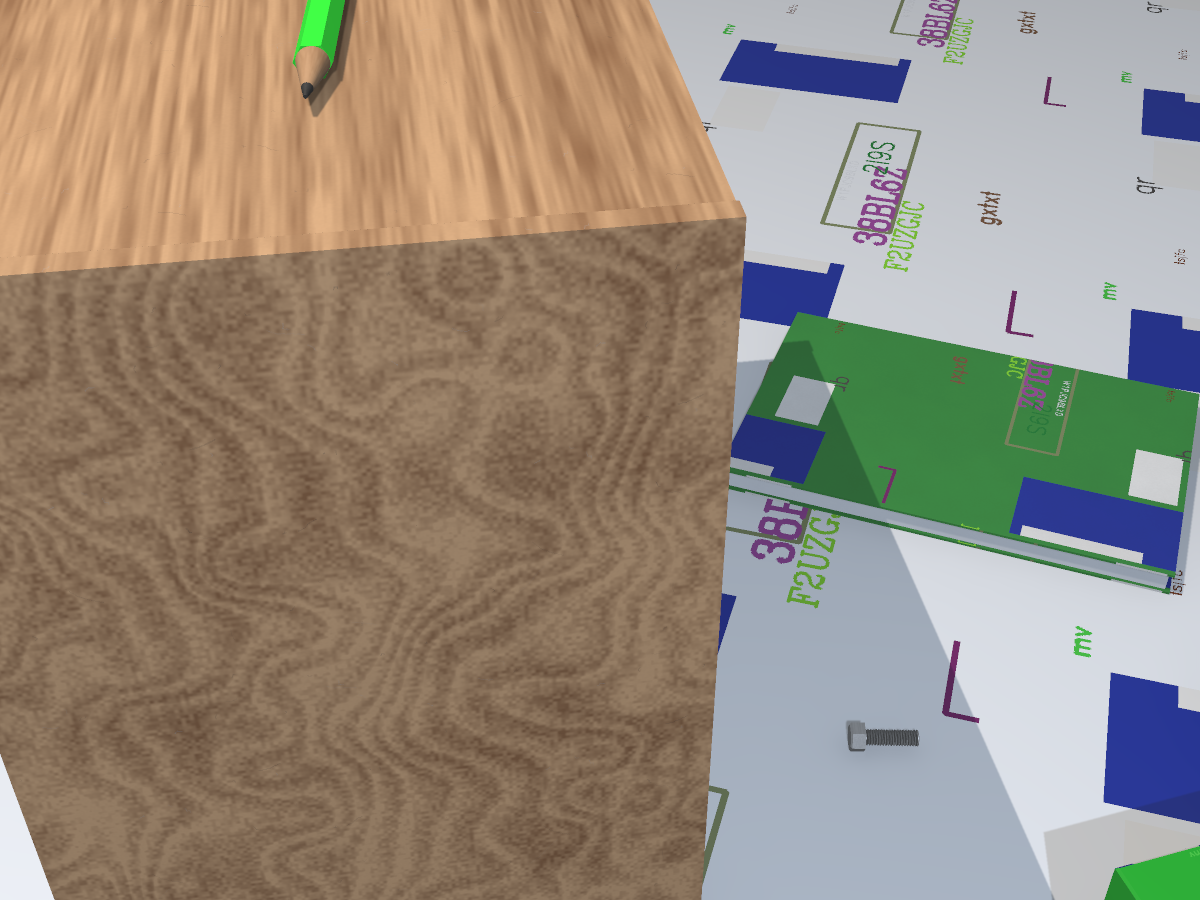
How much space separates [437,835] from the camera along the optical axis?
42.3 cm

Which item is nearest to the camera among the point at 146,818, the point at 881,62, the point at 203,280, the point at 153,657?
the point at 203,280

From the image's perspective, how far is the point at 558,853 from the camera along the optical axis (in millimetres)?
436

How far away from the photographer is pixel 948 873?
20.23 inches

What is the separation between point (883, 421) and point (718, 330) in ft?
1.21

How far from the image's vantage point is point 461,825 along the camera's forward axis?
1.384 ft

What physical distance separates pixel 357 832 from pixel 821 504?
11.67 inches

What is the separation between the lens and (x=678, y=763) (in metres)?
0.42

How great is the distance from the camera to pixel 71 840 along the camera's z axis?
15.83 inches

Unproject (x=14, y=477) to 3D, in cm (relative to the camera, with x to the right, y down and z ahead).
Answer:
(-12.3, 0.6, 32.8)

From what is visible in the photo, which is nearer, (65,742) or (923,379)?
(65,742)

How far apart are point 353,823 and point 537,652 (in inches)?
3.02

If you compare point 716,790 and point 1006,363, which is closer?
point 716,790

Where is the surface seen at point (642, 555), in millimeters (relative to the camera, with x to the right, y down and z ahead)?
(10, 25, 369)

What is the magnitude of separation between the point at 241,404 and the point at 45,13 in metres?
0.14

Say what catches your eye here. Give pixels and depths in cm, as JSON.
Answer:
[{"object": "bolt", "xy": [878, 737], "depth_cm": 55.0}]

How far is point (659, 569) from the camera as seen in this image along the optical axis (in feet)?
1.22

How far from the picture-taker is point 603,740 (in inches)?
16.09
